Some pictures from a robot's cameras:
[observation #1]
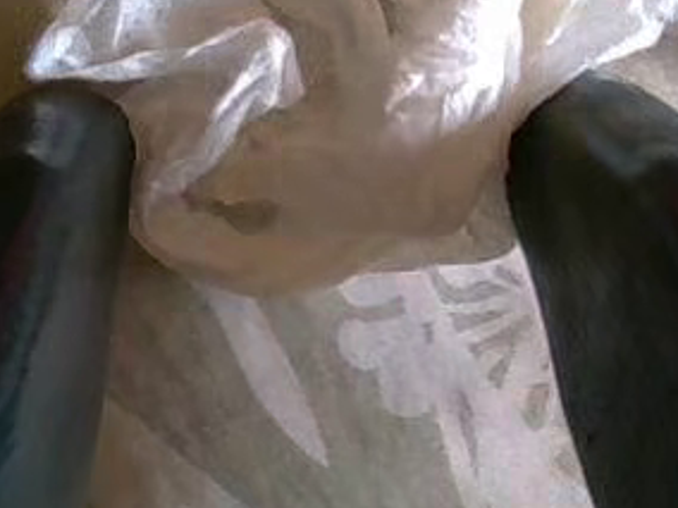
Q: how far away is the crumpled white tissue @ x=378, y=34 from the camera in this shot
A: 9.4 centimetres
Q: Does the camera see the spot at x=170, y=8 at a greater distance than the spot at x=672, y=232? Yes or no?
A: yes
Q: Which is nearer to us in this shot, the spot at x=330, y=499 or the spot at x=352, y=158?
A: the spot at x=352, y=158
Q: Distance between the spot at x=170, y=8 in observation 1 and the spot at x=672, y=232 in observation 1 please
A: 5.4 centimetres
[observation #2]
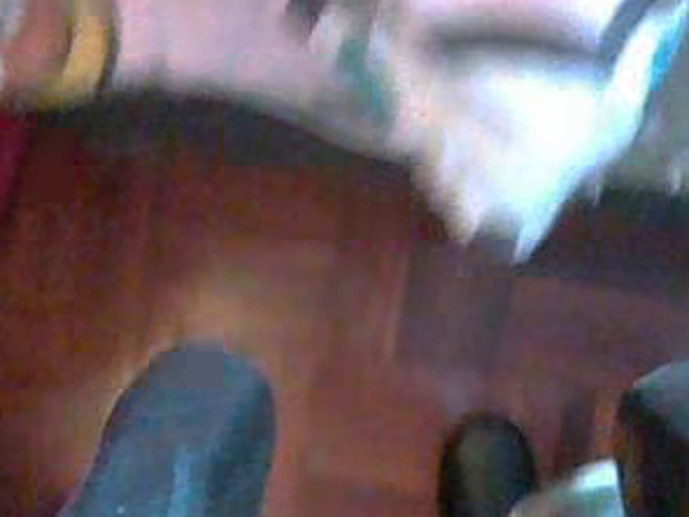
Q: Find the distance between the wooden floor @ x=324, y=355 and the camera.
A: 66.9 centimetres
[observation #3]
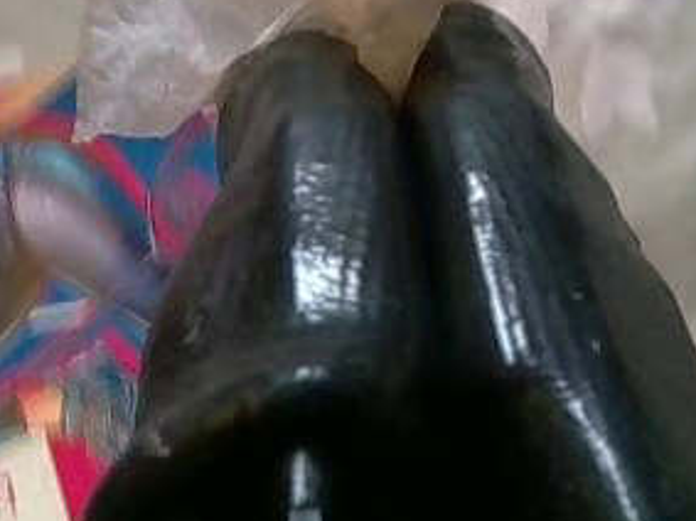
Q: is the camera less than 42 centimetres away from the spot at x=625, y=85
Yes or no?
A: yes
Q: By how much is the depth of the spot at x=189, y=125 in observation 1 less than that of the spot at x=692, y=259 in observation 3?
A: 16.4 centimetres
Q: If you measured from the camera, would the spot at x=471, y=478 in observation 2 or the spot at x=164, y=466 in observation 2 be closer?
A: the spot at x=164, y=466 in observation 2
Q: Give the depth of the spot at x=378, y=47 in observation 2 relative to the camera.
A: 24.8 centimetres
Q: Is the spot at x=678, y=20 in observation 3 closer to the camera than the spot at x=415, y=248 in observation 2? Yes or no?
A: yes
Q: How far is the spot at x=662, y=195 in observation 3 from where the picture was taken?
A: 26.9 centimetres
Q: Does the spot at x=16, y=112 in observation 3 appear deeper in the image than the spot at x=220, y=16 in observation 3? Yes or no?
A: yes
